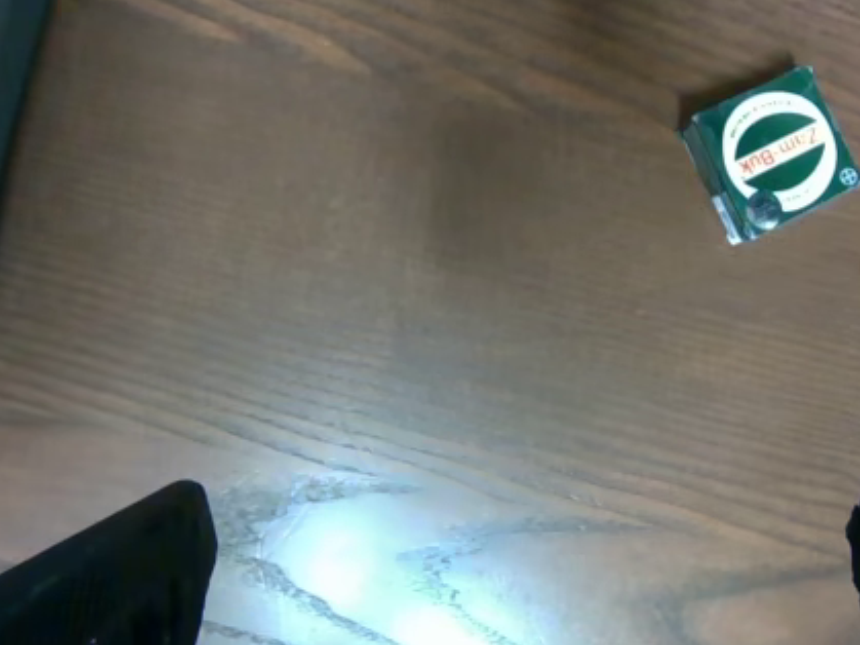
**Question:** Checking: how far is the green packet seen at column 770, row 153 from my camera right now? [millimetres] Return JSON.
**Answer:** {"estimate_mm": 306}

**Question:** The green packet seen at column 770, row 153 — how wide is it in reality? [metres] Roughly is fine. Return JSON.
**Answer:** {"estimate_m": 0.07}

